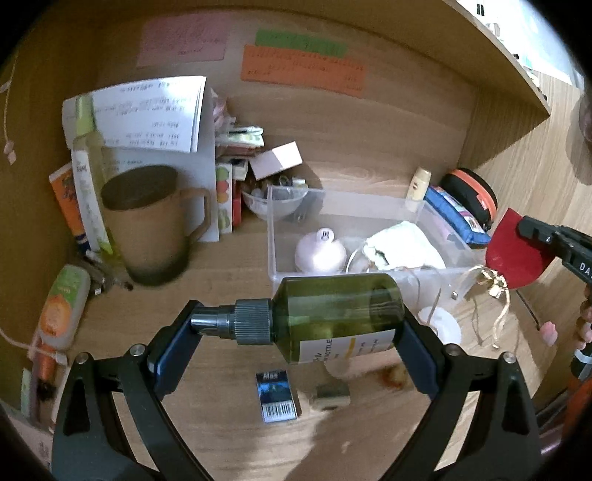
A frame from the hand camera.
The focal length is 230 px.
Q: For my depth test, please say which of the surface at (229,195) and the surface at (234,397) is the farther object.
A: surface at (229,195)
Q: Is the gap between the camera and the surface at (404,354) smaller than 5 cm? (yes/no)
A: No.
Q: Distance, the surface at (234,397) to the surface at (269,127)? I need it in cm.
A: 36.8
Q: The surface at (371,308): more than 4.4 cm from the lens or not? (yes/no)
A: Yes.
Q: Quick one: the surface at (269,127) or the surface at (198,285), which is farther out from the camera?
A: surface at (269,127)
Q: How far away does the surface at (291,387) sit from the point where this was shot? I need it in cm.
A: 16.6
